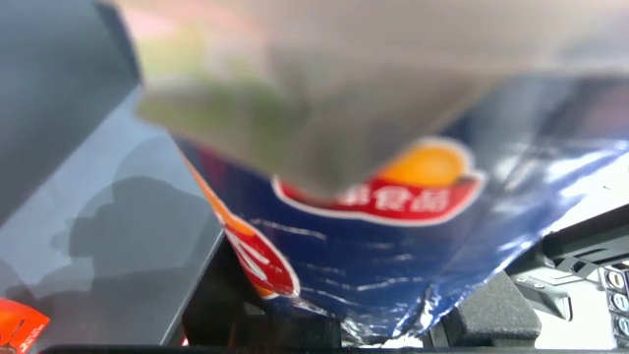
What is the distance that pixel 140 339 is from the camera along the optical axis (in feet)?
0.612

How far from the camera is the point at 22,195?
0.681ft

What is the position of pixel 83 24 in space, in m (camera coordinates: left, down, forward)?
(0.206, -0.140, 0.282)

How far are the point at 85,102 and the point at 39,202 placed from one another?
86 mm

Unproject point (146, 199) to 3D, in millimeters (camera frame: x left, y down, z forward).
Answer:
(119, 12, 227)

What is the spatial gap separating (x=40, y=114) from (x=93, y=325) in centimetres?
16.1

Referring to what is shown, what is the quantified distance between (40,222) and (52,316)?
60mm

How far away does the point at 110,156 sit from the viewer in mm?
235

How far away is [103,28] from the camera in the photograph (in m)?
0.287

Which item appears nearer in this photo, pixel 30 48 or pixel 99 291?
pixel 99 291

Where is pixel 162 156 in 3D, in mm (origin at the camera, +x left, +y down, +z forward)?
(116, -19, 246)

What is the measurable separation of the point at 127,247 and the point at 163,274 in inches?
1.20

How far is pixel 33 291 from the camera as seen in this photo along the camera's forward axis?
185 mm

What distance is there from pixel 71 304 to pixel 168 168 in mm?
104

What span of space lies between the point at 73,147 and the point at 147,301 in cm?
12.7

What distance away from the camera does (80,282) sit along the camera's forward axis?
193 millimetres

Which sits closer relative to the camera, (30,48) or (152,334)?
(152,334)

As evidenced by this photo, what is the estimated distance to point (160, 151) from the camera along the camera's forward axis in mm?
247

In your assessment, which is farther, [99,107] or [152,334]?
[99,107]

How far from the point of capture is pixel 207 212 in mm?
235

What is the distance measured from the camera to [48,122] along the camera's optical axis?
23.4 centimetres
